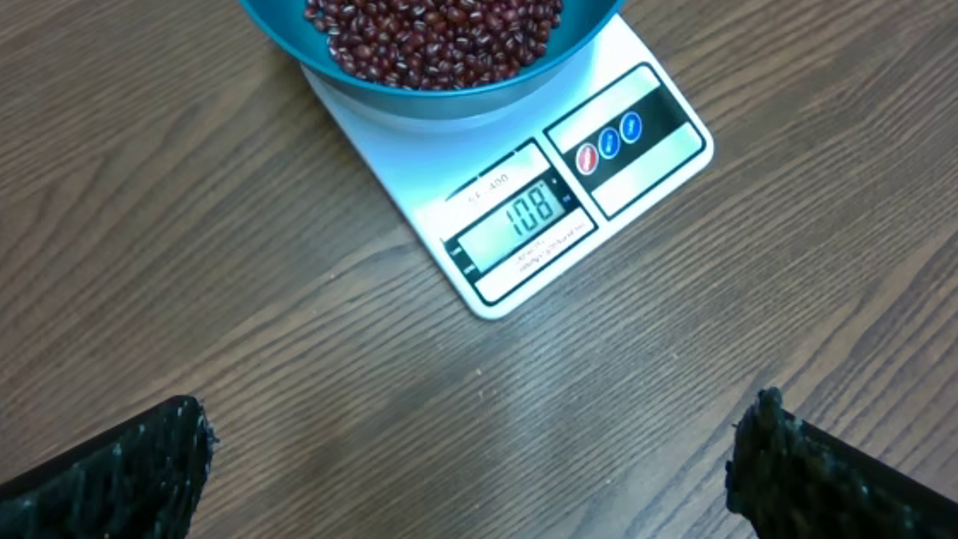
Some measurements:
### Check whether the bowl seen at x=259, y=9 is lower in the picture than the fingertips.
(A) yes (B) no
(B) no

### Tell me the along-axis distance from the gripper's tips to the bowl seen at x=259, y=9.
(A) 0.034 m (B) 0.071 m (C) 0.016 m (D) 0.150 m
(D) 0.150 m

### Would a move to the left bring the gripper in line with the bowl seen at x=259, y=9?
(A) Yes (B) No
(A) Yes

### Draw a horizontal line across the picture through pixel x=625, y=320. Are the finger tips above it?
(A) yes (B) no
(B) no

